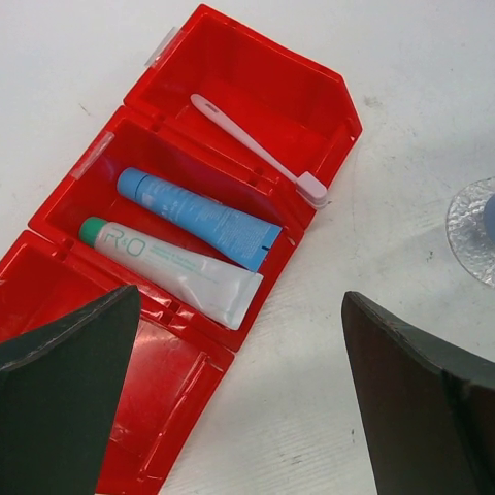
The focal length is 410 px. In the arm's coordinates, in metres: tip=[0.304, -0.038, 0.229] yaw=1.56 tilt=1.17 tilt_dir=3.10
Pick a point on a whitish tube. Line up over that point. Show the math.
Whitish tube: pixel (172, 271)
Going straight down, the gripper lands at: (230, 336)
Error right in the image ≈ -0.048 m
Error up in the image ≈ 0.048 m
Image right, in the arm's axes = (cos(yaw), sin(yaw)) = (cos(1.56), sin(1.56)) = (0.011, 1.000)
Image up, in the arm's axes = (-sin(yaw), cos(yaw)) = (-1.000, 0.011)
Move = error right × image right + error up × image up = -0.048 × (0.011, 1.000) + 0.048 × (-1.000, 0.011) = (-0.049, -0.047) m
New position = tip + move = (0.304, -0.038) + (-0.049, -0.047) = (0.255, -0.085) m
Length of the move = √((-0.049)² + (-0.047)²) = 0.068 m
Already lined up (within 0.02 m)? 0.068 ≥ 0.02, so no
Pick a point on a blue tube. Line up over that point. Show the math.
Blue tube: pixel (198, 218)
Going straight down, the gripper lands at: (230, 336)
Error right in the image ≈ -0.030 m
Error up in the image ≈ 0.096 m
Image right, in the arm's axes = (cos(yaw), sin(yaw)) = (cos(1.56), sin(1.56)) = (0.011, 1.000)
Image up, in the arm's axes = (-sin(yaw), cos(yaw)) = (-1.000, 0.011)
Move = error right × image right + error up × image up = -0.030 × (0.011, 1.000) + 0.096 × (-1.000, 0.011) = (-0.096, -0.029) m
New position = tip + move = (0.304, -0.038) + (-0.096, -0.029) = (0.208, -0.067) m
Length of the move = √((-0.096)² + (-0.029)²) = 0.100 m
Already lined up (within 0.02 m)? 0.100 ≥ 0.02, so no
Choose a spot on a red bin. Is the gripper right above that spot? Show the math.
Red bin: pixel (234, 41)
Going straight down, the gripper lands at: (230, 336)
Error right in the image ≈ -0.005 m
Error up in the image ≈ 0.254 m
Image right, in the arm's axes = (cos(yaw), sin(yaw)) = (cos(1.56), sin(1.56)) = (0.011, 1.000)
Image up, in the arm's axes = (-sin(yaw), cos(yaw)) = (-1.000, 0.011)
Move = error right × image right + error up × image up = -0.005 × (0.011, 1.000) + 0.254 × (-1.000, 0.011) = (-0.254, -0.002) m
New position = tip + move = (0.304, -0.038) + (-0.254, -0.002) = (0.050, -0.040) m
Length of the move = √((-0.254)² + (-0.002)²) = 0.254 m
Lined up (within 0.02 m)? 0.254 ≥ 0.02, so no
